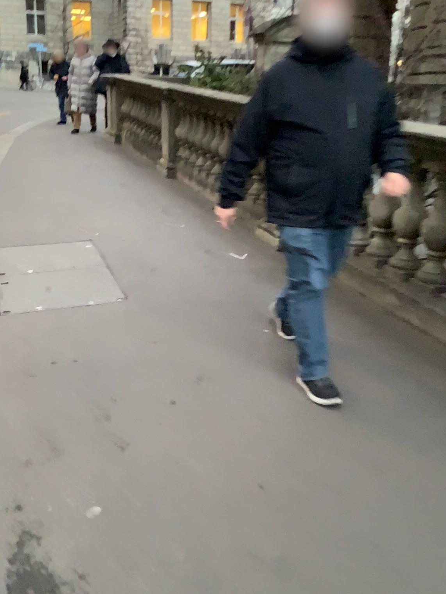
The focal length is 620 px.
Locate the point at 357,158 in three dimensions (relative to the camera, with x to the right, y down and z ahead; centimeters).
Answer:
(57, -58, 259)

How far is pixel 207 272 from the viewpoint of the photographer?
4185mm

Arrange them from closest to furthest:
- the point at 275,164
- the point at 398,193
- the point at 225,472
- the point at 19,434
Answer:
the point at 225,472 → the point at 19,434 → the point at 275,164 → the point at 398,193

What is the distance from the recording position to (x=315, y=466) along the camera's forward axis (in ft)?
7.41

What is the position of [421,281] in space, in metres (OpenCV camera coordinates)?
(1.10, -0.09, 3.43)

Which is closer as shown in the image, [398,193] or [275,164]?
[275,164]

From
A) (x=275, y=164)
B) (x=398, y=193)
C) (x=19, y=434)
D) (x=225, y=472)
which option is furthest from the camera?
(x=398, y=193)

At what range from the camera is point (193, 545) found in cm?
189

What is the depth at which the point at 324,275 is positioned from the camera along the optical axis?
2.83 meters

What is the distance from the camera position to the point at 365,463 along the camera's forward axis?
2.28 meters

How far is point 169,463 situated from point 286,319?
96cm

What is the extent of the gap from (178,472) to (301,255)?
1055mm

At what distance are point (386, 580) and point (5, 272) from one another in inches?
125

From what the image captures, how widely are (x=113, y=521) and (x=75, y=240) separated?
3178 mm

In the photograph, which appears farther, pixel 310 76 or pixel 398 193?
pixel 398 193

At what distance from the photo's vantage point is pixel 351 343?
3239 millimetres

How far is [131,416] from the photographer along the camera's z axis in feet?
8.31

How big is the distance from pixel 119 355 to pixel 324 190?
1265 mm

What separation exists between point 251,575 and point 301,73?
1891mm

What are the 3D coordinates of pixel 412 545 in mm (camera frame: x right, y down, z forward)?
(575, 751, 1909)

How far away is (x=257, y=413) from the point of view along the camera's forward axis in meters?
2.58

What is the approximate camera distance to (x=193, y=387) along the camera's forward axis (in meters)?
2.76
